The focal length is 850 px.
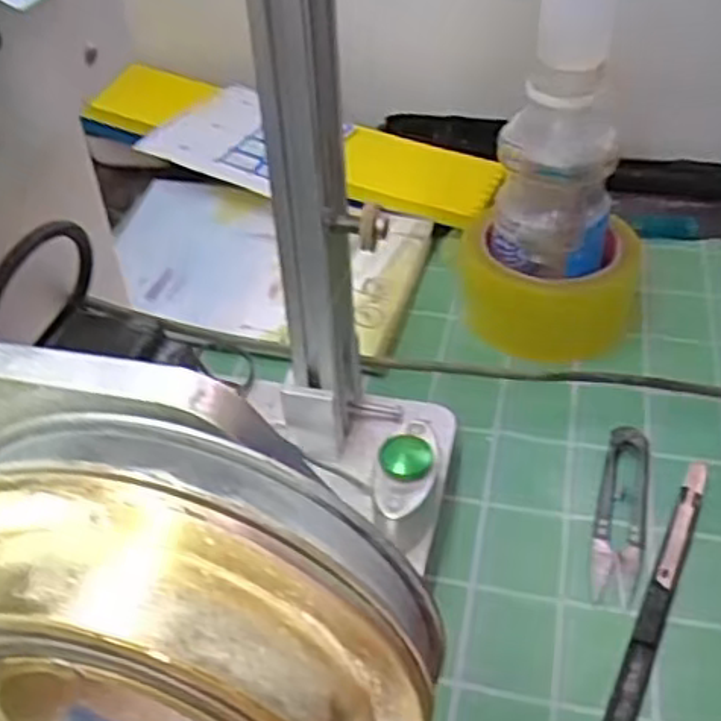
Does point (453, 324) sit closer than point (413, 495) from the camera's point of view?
No

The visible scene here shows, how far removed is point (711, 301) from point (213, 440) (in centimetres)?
43.2

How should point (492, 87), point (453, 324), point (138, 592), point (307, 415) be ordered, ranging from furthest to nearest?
point (492, 87) > point (453, 324) > point (307, 415) > point (138, 592)

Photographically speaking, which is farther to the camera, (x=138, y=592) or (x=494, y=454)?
(x=494, y=454)

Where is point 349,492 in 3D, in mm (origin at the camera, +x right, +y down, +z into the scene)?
(-5, 61, 388)

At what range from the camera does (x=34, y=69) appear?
11.43 inches

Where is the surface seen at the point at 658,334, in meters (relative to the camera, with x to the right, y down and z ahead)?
(0.173, -0.015, 0.496)

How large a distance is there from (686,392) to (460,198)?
10.24 inches

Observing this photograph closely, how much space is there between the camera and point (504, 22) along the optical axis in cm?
65.7

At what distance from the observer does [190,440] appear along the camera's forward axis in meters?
0.166

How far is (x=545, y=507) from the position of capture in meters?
0.408

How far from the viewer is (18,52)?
0.904 feet

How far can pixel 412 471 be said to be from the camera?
35.9cm

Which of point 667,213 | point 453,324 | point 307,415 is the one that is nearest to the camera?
point 307,415

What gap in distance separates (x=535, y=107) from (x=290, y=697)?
35.1 centimetres

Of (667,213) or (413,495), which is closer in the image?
(413,495)

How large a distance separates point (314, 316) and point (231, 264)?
193 mm

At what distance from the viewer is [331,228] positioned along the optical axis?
0.338 metres

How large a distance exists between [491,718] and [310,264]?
194 mm

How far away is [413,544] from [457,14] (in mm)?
455

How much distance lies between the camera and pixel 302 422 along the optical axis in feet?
1.326

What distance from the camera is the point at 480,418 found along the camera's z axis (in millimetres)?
450

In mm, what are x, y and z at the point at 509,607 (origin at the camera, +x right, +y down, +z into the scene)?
(64, 107, 367)
